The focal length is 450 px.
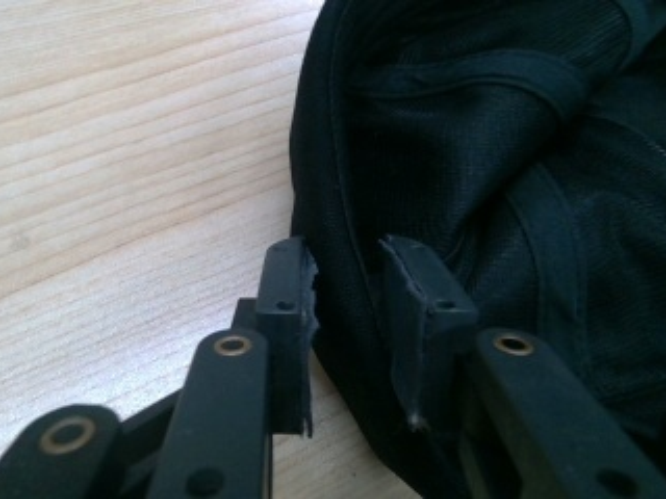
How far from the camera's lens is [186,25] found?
178mm

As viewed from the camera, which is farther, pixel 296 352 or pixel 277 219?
pixel 277 219

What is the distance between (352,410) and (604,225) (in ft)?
0.269

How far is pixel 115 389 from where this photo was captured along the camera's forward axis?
11.7cm

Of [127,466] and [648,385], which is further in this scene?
[648,385]

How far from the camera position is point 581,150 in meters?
0.144

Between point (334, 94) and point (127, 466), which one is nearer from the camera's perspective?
point (127, 466)

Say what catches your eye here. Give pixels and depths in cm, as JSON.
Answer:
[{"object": "cap", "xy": [531, 156], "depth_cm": 12.8}]

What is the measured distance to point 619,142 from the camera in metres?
0.146

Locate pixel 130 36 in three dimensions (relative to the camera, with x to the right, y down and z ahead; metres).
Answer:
(-0.080, -0.084, 0.171)

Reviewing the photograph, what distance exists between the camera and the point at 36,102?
152 millimetres

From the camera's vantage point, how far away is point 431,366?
0.077 meters

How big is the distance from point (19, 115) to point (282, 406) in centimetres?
14.4

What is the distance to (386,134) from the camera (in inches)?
4.71

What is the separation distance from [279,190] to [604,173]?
97 mm

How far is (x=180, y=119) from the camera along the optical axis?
15.7 cm

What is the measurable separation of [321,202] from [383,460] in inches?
2.47

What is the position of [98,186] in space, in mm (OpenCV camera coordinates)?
(-76, -21, 141)
